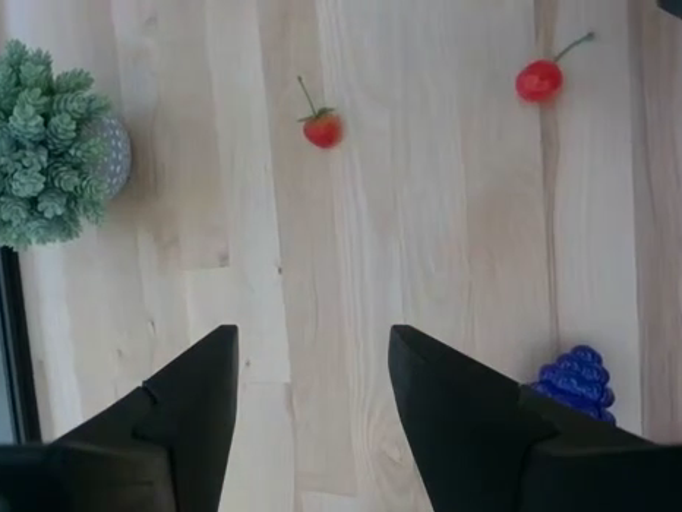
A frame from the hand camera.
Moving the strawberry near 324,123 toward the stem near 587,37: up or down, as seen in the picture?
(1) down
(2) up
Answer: (2)
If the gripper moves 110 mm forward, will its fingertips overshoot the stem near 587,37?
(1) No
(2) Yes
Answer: (1)
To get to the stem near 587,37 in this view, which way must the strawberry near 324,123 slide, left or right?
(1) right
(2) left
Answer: (1)
